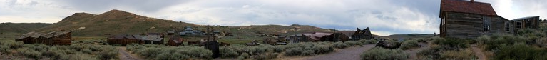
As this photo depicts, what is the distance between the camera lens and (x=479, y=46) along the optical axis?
1802 centimetres

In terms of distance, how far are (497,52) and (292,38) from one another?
34852 mm

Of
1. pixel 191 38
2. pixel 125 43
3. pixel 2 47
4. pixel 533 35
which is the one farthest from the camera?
pixel 191 38

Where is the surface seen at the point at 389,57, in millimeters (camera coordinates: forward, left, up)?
(13769, -3514, -830)

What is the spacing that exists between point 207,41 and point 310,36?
73.7 ft

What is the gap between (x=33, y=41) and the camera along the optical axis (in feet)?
76.5

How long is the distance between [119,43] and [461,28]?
104 ft

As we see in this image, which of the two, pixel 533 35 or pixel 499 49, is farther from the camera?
pixel 533 35

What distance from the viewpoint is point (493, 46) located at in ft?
51.5

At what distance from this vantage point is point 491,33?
2575 centimetres

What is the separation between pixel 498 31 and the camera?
85.3 feet

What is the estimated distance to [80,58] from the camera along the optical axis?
599 inches

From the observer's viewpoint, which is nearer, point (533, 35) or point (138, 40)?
point (533, 35)

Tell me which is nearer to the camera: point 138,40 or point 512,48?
point 512,48

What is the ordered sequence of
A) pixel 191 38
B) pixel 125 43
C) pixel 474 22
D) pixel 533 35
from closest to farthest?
1. pixel 533 35
2. pixel 474 22
3. pixel 125 43
4. pixel 191 38

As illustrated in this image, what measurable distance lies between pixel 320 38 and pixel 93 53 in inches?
943

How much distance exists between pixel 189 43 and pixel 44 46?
26.7 m

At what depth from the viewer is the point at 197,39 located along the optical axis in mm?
67956

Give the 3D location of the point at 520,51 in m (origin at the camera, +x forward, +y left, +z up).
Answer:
(11.21, -6.08, -0.54)

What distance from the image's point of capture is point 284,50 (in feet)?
74.5

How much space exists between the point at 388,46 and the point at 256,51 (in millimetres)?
6698

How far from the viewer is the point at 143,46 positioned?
30.1 metres

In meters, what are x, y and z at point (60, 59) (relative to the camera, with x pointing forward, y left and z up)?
(16.15, 7.56, -1.05)
